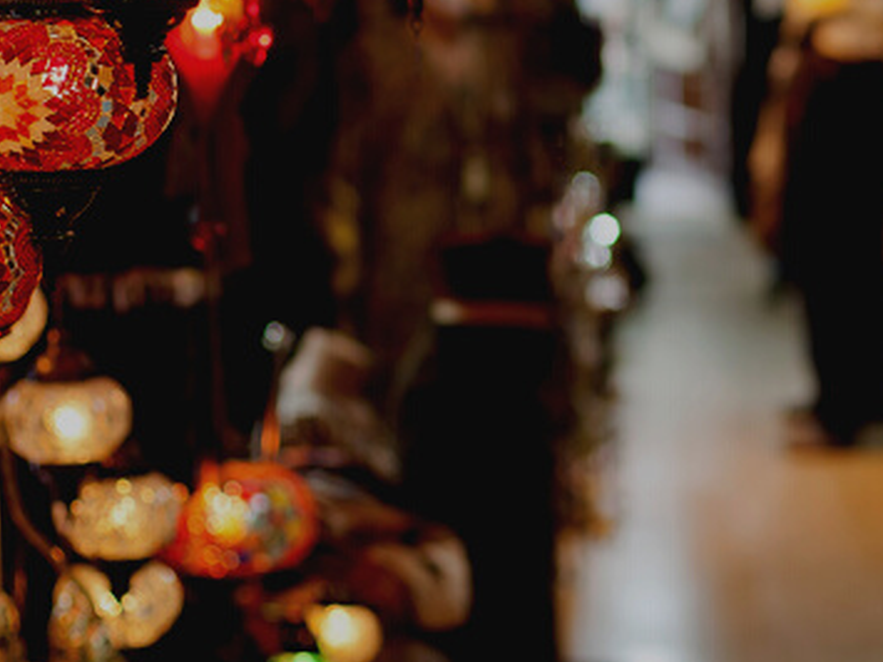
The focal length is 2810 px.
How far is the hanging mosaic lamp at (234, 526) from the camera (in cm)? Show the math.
Opposite edges: (178, 520), (319, 520)
Physical size ≈ 18.4 cm
Apparent size = 319 − 178 = 141 px
Depth = focal length × physical size ÷ apparent size = 2810 × 18.4 ÷ 141 = 366.7 cm
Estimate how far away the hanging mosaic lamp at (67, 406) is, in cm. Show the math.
Opposite edges: (87, 358), (17, 456)
Physical size ≈ 13.8 cm
Apparent size = √((87 − 17)² + (456 − 358)²) = 120 px
Depth = focal length × physical size ÷ apparent size = 2810 × 13.8 ÷ 120 = 323.1 cm
